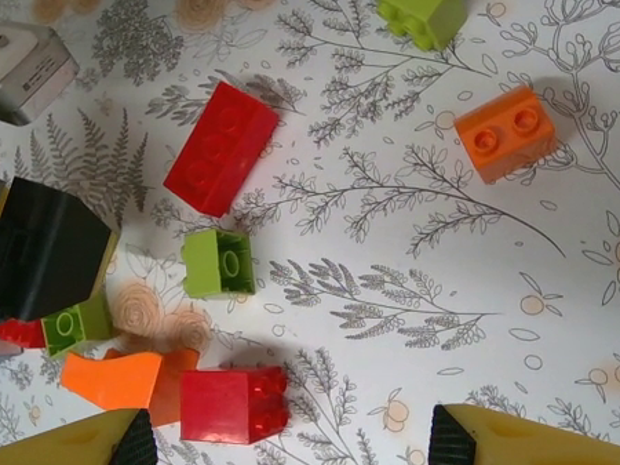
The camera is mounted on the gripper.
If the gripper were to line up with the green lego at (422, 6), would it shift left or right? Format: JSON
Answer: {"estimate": "right"}
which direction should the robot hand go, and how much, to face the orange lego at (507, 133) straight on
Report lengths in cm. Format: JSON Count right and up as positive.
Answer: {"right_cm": 8.5, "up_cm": 1.7}
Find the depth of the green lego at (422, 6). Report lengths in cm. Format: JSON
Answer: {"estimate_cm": 22.7}
